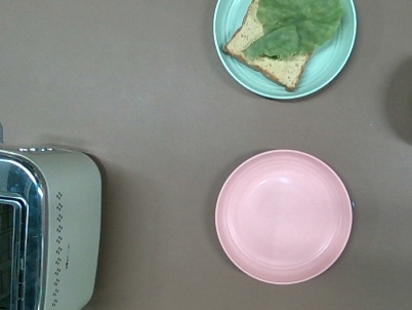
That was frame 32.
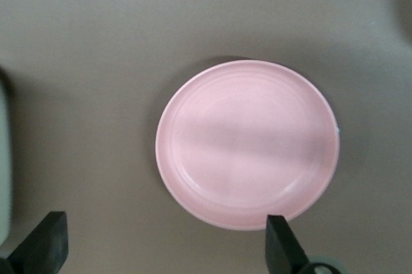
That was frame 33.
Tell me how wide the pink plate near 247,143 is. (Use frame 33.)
8.0 inches.
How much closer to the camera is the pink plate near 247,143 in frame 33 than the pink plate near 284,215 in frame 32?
8.2 inches.
